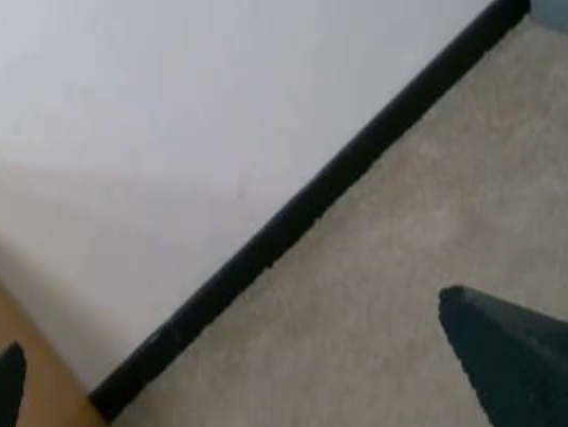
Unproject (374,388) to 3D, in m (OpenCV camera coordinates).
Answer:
(0.109, 0.162, 0.651)

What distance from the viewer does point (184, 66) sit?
0.690m

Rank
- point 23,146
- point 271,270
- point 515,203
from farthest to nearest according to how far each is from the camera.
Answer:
1. point 271,270
2. point 515,203
3. point 23,146

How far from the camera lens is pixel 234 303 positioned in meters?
0.835

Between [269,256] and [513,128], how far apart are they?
14.81 inches

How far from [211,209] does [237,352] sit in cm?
16.7

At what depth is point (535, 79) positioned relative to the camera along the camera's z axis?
0.839 meters

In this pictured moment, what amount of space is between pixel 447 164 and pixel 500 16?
0.221 m

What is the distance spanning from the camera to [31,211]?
0.651 metres

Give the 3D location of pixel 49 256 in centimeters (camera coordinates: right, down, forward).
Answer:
(-32.6, 4.5, 67.9)

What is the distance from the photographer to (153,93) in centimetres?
68.1

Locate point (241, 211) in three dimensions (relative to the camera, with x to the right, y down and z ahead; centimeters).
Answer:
(-6.6, -0.1, 79.8)

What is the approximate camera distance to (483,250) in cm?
70.5

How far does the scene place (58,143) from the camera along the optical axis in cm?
64.2

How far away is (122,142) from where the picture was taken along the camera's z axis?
68.1 cm

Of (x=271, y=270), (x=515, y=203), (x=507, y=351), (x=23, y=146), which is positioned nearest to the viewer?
(x=507, y=351)

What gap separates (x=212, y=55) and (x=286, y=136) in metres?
0.152

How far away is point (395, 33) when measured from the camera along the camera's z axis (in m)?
0.822

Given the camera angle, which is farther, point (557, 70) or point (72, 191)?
point (557, 70)

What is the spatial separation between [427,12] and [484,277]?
325 millimetres

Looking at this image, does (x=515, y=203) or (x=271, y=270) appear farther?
(x=271, y=270)

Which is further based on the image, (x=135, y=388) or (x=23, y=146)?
(x=135, y=388)

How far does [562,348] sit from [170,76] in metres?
0.639
